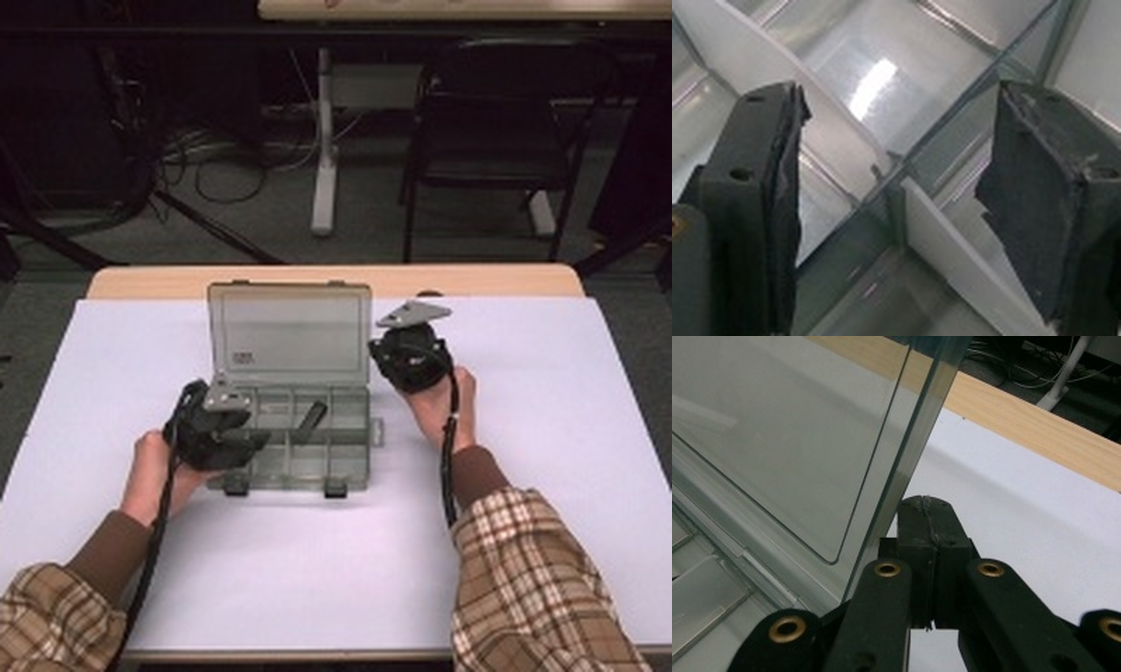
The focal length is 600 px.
Q1. between point (737,309) and point (924,252) which is further from camera
Reply in plain English.
A1. Point (924,252) is further away.

Q2. between point (913,252) and point (1102,326) which is further from camera
Reply in plain English.
A2. Point (913,252) is further away.

Q3. between point (1051,31) and point (846,92) which is further from camera
Reply in plain English.
A3. Point (846,92) is further away.

Q4. What is the depth value of point (940,312) in cm? Reply in plain English.
A4. Close to 12.2 cm.

Q5. Between point (737,309) and point (940,312), what's the distance in cm? Reply in plain English.
A5. Somewhere around 6.0 cm.

Q6. Work out how far point (1102,326) is from point (846,92). In cm, please. Reply in plain English.
A6. I get 8.4 cm.

